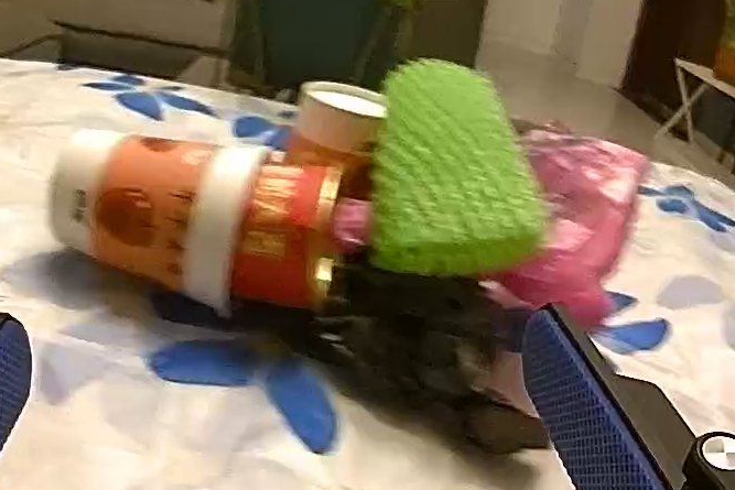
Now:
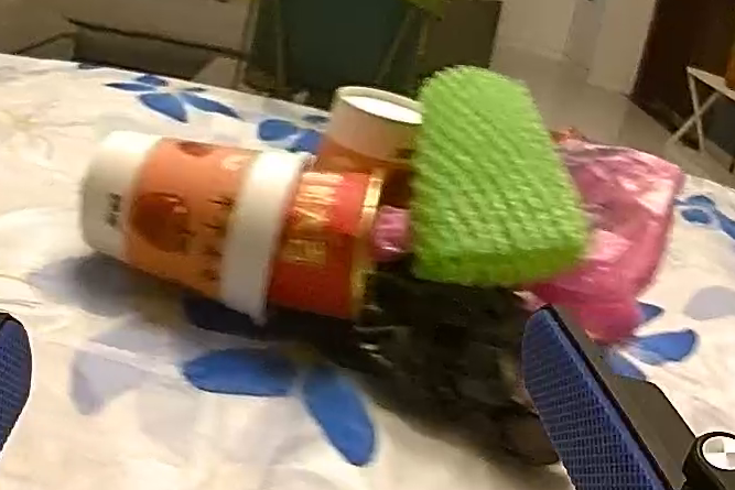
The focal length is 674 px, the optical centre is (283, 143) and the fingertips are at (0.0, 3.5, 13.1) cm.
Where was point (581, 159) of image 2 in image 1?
[544, 149]
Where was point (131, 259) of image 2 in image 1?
[99, 253]
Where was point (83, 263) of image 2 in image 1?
[54, 258]
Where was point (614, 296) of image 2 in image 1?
[575, 285]
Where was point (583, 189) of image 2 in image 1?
[544, 179]
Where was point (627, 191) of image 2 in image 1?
[590, 180]
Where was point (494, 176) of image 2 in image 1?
[452, 167]
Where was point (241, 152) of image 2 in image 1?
[204, 147]
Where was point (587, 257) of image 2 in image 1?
[546, 246]
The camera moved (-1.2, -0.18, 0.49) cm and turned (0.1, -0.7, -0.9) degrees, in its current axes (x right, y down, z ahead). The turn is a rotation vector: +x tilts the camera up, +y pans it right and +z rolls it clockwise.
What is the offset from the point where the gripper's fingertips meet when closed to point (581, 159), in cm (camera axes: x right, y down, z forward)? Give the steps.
Match in image 1: (544, 149)
Lens distortion: too large to triangulate
Depth ≈ 27.7 cm
Right of the camera ≈ 13.2 cm
Down from the camera ≈ 0.7 cm
From the fingertips = (right, down, depth) − fingertips = (13.2, 0.7, 27.7) − (0.0, 3.5, 13.1) = (13.2, -2.8, 14.6) cm
Is that point where the fingertips would close? no
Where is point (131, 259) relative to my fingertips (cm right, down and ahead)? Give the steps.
Match in image 1: (99, 253)
Lens distortion: too large to triangulate
Depth ≈ 26.1 cm
Right of the camera ≈ -6.0 cm
Down from the camera ≈ 4.6 cm
From the fingertips = (right, down, depth) − fingertips = (-6.0, 4.6, 26.1) − (0.0, 3.5, 13.1) = (-6.0, 1.1, 13.0) cm
Is that point where the fingertips would close? no
